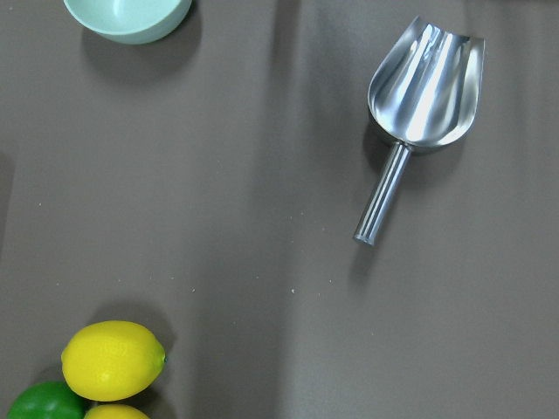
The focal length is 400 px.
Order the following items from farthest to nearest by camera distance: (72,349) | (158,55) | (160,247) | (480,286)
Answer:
(158,55) → (160,247) → (480,286) → (72,349)

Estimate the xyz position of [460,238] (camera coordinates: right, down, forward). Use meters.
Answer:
(0.169, 0.029, 0.378)

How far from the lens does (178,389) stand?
38.4cm

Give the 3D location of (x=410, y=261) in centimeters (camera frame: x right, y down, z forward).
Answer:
(12.3, 5.0, 38.0)

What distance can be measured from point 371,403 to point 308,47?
0.352 meters

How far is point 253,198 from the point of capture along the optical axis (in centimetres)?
40.2

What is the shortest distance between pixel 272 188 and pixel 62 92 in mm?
255

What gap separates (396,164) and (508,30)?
197 millimetres

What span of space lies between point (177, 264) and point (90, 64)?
9.50 inches

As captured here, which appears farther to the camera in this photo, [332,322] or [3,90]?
[3,90]

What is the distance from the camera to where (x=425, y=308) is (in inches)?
14.69

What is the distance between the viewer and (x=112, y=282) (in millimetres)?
404

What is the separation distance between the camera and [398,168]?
34.8cm

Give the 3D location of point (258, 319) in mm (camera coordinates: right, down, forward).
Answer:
(-21, 106, 386)

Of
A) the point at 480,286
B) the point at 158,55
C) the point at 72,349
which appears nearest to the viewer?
the point at 72,349

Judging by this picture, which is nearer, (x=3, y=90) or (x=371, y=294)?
(x=371, y=294)

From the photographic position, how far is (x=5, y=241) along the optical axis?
1.380 feet

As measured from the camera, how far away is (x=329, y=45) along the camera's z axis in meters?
0.417

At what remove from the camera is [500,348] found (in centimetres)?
36.2

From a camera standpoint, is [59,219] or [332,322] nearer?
[332,322]

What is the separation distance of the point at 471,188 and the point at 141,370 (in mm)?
341

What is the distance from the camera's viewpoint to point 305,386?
0.374 metres

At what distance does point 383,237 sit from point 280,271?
10.4 centimetres
